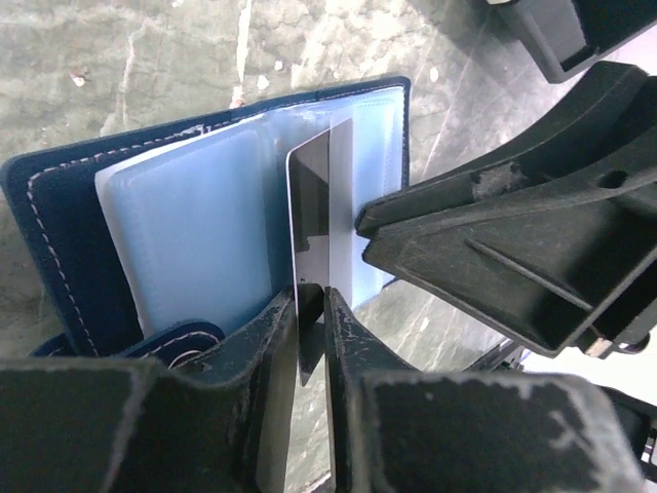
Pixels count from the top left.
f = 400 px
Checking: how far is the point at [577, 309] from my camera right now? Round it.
roughly 6 inches
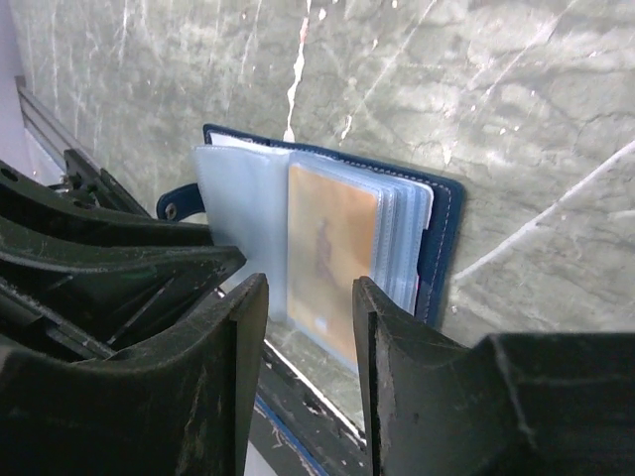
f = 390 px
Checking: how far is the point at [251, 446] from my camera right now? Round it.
roughly 13 inches
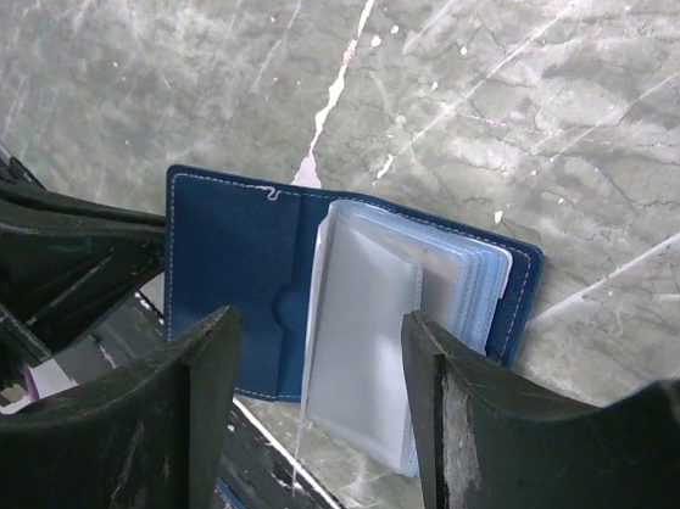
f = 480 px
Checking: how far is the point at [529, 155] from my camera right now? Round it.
roughly 6 inches
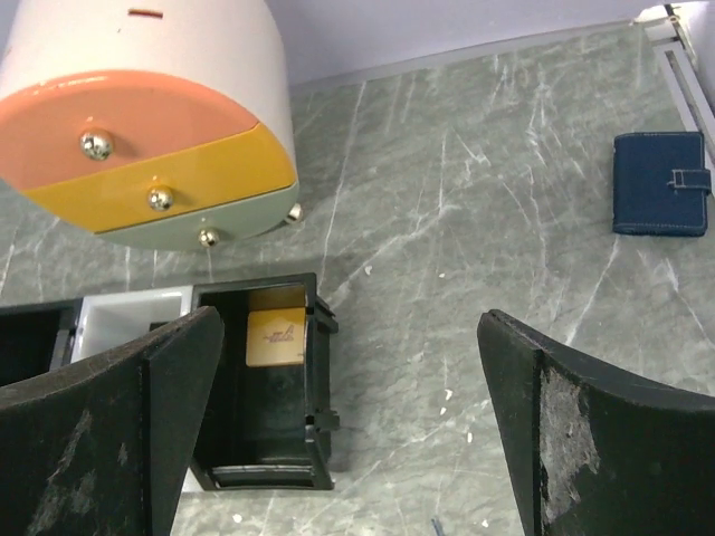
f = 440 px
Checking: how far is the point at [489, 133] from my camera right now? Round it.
roughly 19 inches
